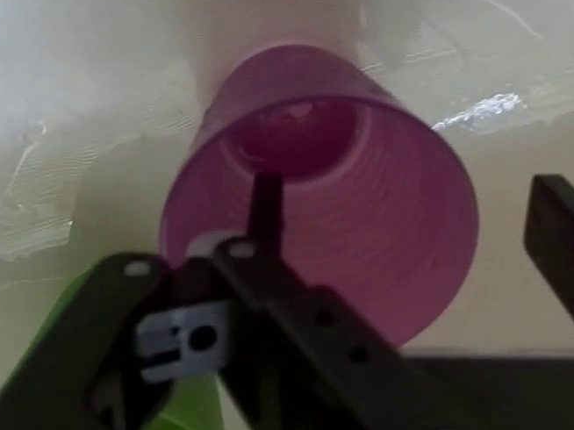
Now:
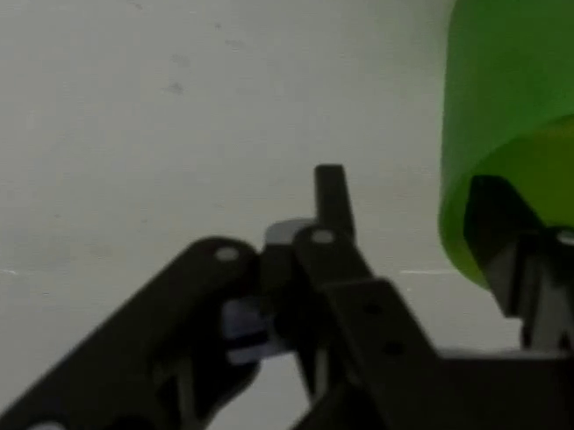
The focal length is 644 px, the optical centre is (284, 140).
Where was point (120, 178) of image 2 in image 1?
out of view
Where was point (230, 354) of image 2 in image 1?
on the gripper
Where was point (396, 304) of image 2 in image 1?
on the gripper
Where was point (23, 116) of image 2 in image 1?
out of view
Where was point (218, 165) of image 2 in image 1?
out of view
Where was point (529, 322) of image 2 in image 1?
on the gripper
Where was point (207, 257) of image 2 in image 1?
on the gripper
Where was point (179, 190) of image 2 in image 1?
out of view
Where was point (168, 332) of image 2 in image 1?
on the gripper
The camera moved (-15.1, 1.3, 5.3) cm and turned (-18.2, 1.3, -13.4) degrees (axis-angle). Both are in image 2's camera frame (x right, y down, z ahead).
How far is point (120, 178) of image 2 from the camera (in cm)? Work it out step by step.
Match in image 1: out of view, so can't triangulate
Estimated depth ≈ 26.0 cm
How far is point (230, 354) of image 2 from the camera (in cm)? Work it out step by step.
Match in image 1: it moves with the camera, so can't triangulate
Estimated depth ≈ 11.8 cm
